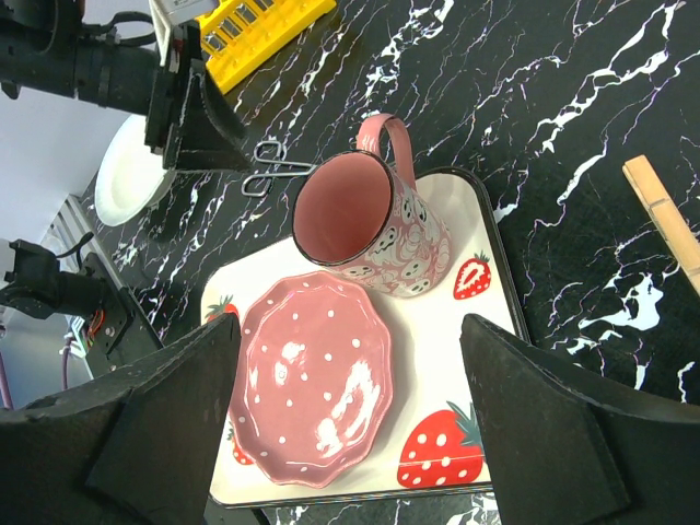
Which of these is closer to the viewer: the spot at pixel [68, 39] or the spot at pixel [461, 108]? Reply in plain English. In the comparison between the spot at pixel [68, 39] and the spot at pixel [461, 108], the closer to the camera is the spot at pixel [68, 39].
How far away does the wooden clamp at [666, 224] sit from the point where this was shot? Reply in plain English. The camera sees the wooden clamp at [666, 224] at a depth of 28.3 cm.
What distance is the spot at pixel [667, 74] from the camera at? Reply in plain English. The spot at pixel [667, 74] sits 32.3 cm from the camera.
